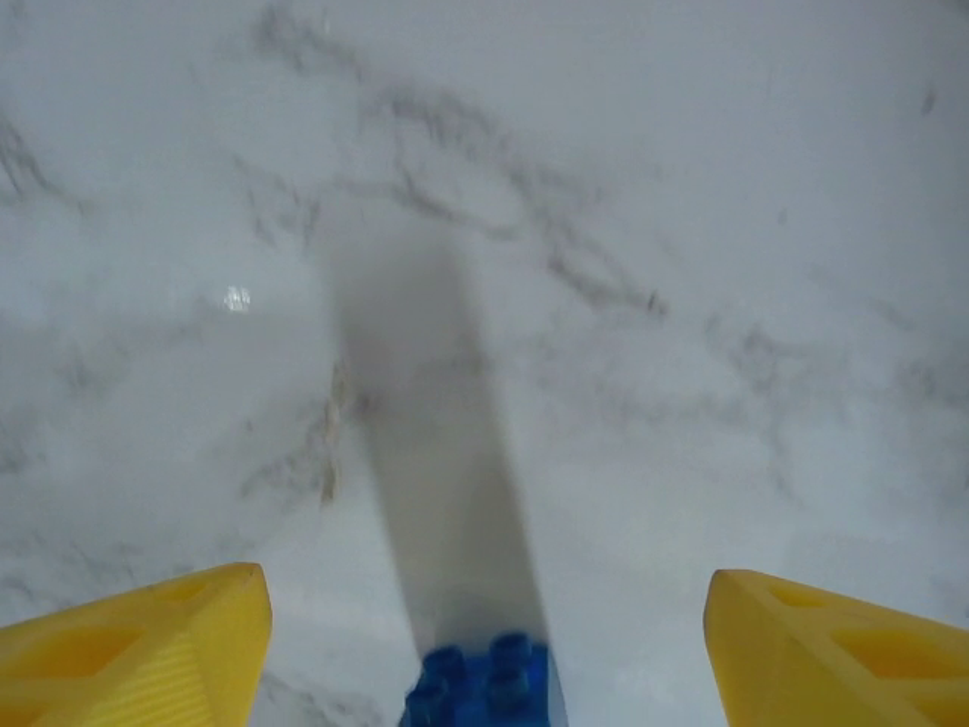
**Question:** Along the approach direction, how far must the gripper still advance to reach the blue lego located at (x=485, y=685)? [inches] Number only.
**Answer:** 0.5

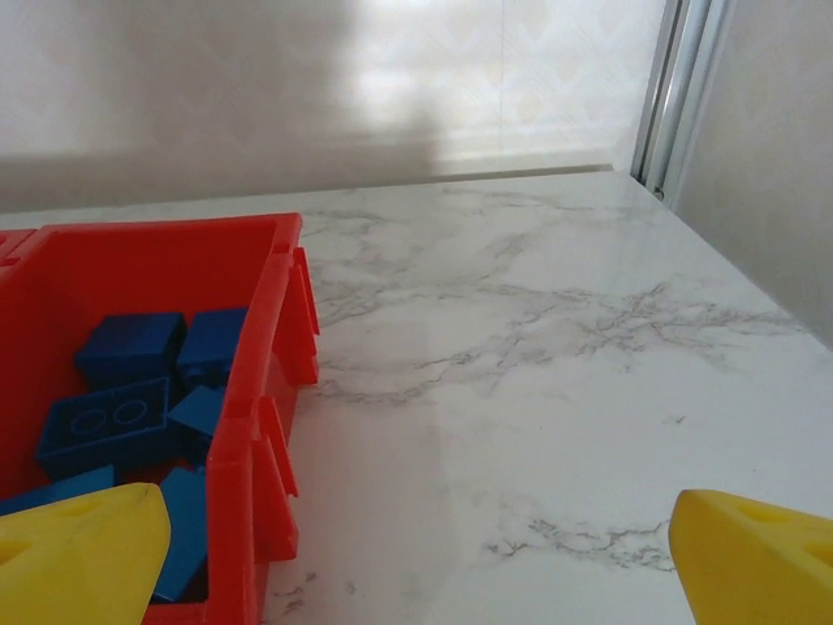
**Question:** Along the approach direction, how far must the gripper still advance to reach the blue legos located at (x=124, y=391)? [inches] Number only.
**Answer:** 4.6

